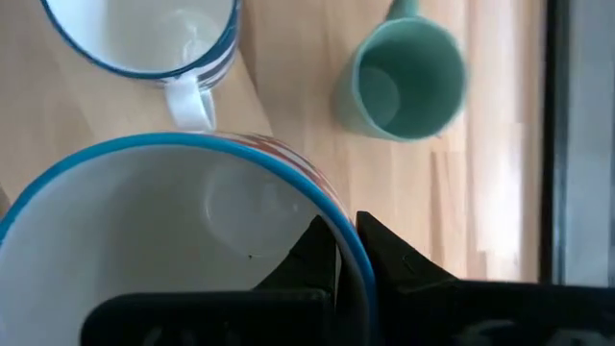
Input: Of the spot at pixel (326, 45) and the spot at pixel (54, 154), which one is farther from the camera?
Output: the spot at pixel (326, 45)
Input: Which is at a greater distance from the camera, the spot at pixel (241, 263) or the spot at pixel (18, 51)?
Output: the spot at pixel (18, 51)
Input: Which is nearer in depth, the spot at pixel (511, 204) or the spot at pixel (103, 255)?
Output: the spot at pixel (103, 255)
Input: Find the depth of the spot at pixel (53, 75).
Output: approx. 22.5 cm
